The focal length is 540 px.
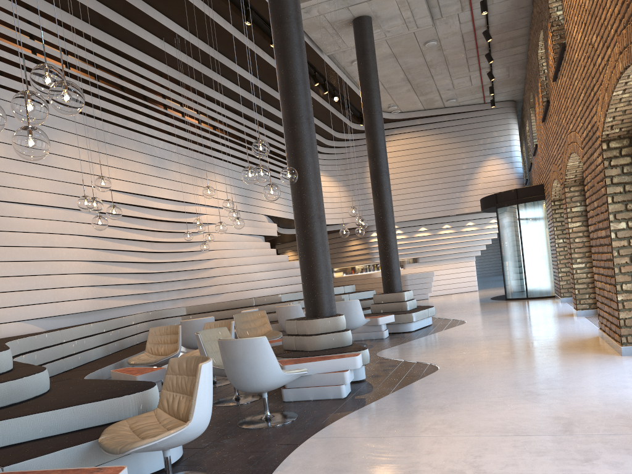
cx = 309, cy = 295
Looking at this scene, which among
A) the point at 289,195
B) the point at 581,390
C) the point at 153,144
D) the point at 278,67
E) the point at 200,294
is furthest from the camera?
the point at 289,195

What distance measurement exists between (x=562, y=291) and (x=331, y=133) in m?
8.65

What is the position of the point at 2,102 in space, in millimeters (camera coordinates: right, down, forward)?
(-3735, -2350, 6622)

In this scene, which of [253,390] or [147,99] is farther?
[147,99]

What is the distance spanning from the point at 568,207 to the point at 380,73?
6.80 m

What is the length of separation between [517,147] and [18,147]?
58.2 feet

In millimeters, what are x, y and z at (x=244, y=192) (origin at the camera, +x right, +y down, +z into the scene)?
(-1506, -2388, 12618)

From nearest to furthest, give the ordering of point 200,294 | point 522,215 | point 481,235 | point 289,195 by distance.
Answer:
point 200,294 → point 522,215 → point 289,195 → point 481,235

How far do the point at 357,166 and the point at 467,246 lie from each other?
4986 millimetres

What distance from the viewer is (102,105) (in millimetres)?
8321

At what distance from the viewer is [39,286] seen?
6.86m

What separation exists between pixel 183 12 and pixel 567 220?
7248 millimetres

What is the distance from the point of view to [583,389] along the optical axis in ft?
14.7

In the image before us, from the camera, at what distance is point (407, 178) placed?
59.6ft

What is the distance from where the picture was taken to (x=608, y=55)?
4.77 m

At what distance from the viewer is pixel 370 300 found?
474 inches

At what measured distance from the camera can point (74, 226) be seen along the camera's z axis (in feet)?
24.8

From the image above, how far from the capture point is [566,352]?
20.1 ft

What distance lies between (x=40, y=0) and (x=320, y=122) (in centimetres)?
959

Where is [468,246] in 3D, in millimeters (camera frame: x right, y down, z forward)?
(5749, -1789, 19743)

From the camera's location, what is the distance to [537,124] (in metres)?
13.2

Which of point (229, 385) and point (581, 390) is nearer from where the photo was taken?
point (581, 390)

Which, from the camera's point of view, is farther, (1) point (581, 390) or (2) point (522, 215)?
(2) point (522, 215)
